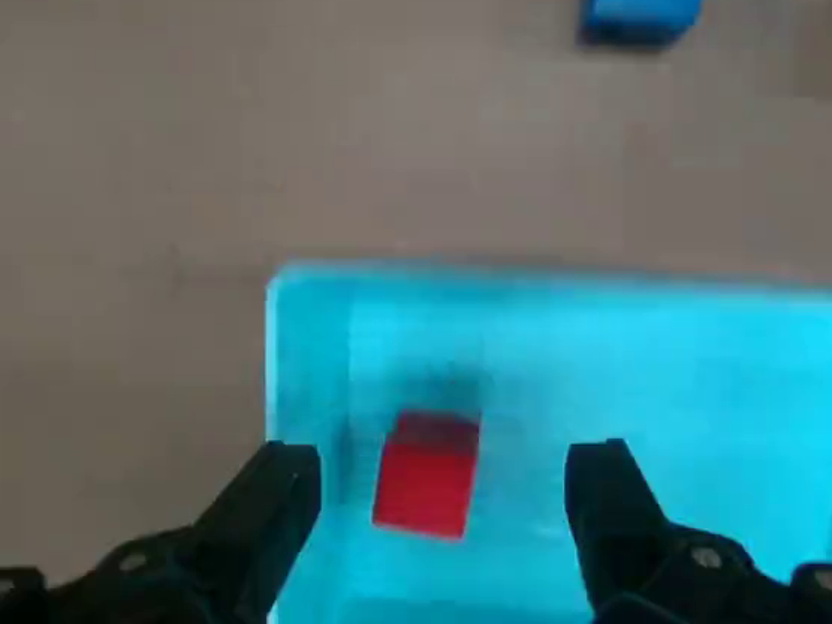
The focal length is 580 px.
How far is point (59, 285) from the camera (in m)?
0.331
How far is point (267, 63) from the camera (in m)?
0.309
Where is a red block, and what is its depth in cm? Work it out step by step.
Location: (428, 470)
Endpoints: (417, 533), (436, 415)
Apparent size = sqrt((436 - 417)^2 + (533 - 415)^2) = 120 px
Actual size ≈ 6.2 cm
Depth = focal length * actual size / apparent size = 580 * 6.2 / 120 = 30.0 cm
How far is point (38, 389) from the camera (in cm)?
34.2
